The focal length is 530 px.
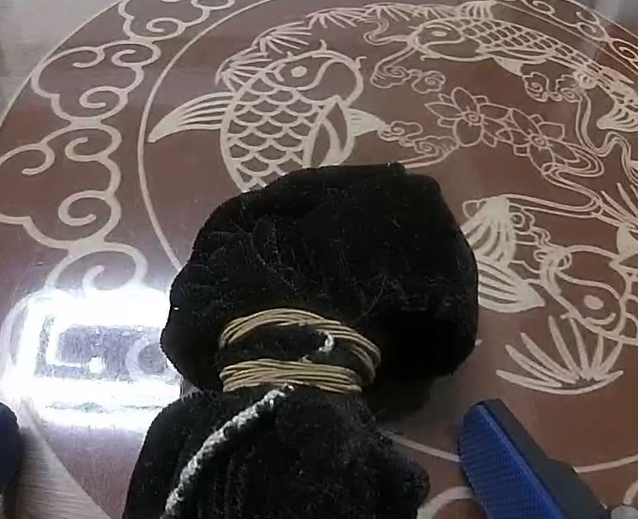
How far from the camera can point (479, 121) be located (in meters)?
0.190

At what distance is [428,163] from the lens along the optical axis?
172 mm

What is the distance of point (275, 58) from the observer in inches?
7.79

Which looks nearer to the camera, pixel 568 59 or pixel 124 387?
pixel 124 387

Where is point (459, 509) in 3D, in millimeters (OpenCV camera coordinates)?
(34, 57, 110)

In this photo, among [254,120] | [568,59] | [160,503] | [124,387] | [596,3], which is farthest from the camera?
[596,3]

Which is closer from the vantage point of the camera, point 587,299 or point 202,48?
point 587,299

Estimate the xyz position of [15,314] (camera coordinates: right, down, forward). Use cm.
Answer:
(-7.9, 1.5, 12.3)

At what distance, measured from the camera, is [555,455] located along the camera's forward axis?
120mm

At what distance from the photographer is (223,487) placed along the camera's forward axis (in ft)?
0.241

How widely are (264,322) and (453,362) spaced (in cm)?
4.5

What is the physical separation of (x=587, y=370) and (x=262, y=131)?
126mm

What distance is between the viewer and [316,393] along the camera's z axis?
8.3 cm

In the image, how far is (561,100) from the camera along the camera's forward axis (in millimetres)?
209

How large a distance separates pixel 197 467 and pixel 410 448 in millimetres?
61

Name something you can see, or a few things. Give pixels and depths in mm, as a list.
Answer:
- koi medallion (420, 139): 179 mm
- black velvet scrunchie (318, 346): 90 mm

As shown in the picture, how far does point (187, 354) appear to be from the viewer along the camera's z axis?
0.100 m

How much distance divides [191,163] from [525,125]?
12.8cm
